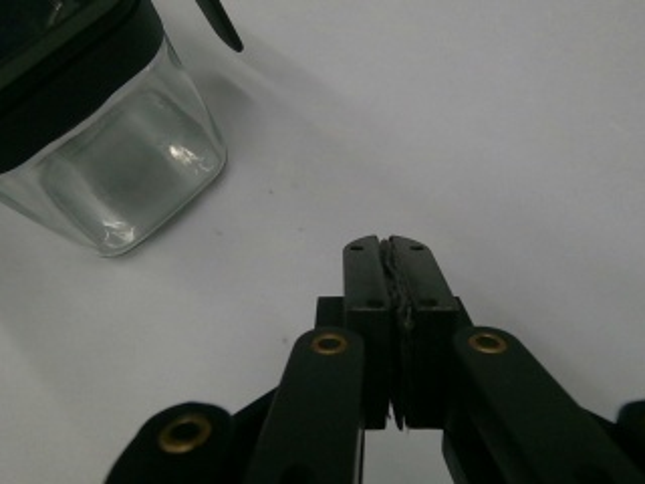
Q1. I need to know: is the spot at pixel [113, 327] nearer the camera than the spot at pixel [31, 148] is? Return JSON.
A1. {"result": false}

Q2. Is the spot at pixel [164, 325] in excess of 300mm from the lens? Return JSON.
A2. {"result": false}

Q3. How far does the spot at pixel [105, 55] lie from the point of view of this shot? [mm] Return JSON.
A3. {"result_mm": 116}

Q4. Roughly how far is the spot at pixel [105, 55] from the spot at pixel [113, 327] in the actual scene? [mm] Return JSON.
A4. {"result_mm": 99}

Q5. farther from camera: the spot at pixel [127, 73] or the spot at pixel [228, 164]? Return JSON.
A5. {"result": "spot at pixel [228, 164]"}

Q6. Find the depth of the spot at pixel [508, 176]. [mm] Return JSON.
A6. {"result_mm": 173}

